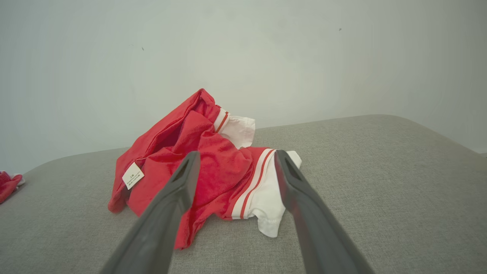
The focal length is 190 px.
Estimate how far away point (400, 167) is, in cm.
26.8
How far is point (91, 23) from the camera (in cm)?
53.0
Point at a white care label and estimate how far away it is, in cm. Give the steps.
Location: (132, 176)
Edge pixels: (124, 182), (139, 168)
Apparent size = √((139 − 124)² + (182 − 168)²) = 21 px
Physical size ≈ 2.7 cm
Distance = focal length × physical size / apparent size = 190 × 2.7 / 21 = 24.4 cm
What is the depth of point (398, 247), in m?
0.18
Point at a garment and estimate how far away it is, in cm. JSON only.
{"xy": [237, 187], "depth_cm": 25.2}
